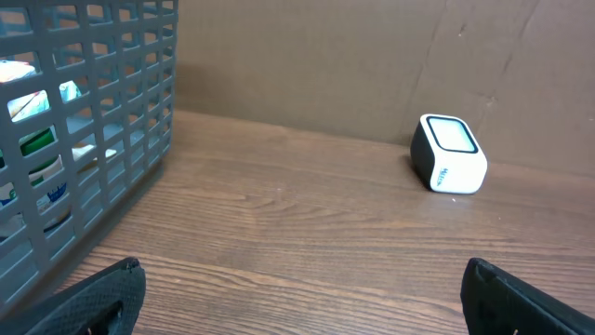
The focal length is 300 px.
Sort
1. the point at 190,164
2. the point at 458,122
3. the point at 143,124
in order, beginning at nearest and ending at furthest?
the point at 143,124 < the point at 190,164 < the point at 458,122

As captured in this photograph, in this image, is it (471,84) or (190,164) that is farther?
(471,84)

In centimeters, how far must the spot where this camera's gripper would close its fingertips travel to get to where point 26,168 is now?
18.8

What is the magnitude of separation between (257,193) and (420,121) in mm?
305

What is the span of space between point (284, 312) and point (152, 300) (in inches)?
4.54

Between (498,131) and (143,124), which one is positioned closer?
(143,124)

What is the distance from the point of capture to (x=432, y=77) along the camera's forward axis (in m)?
0.56

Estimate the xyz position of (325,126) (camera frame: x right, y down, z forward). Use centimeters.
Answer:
(5.7, -8.8, 63.1)

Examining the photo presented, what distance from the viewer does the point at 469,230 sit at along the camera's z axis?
40.9cm

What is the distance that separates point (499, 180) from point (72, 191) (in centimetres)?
62.8

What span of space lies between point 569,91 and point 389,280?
532mm

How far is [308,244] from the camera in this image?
34.5 cm

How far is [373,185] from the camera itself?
47.6cm

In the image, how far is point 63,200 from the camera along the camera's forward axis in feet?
0.72

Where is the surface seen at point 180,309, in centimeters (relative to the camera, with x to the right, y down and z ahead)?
(-10.1, 12.1, 25.7)

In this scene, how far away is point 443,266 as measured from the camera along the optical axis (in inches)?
13.53

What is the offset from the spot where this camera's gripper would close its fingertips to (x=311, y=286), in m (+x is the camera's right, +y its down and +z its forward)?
(0.014, 0.082, 0.201)

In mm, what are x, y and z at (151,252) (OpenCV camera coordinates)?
(-149, 85, 304)

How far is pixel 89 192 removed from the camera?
10.54 inches

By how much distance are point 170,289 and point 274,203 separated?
0.549 ft

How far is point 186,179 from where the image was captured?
0.42m

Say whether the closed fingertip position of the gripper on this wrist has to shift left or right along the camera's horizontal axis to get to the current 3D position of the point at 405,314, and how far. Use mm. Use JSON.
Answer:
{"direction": "right", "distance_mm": 103}

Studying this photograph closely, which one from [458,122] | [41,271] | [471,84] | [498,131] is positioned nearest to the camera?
[41,271]

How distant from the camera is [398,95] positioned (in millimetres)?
585

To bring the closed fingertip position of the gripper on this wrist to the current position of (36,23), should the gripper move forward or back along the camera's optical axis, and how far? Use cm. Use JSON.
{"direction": "forward", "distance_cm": 7.2}

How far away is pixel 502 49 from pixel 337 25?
292mm

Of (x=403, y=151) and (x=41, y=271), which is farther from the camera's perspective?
(x=403, y=151)
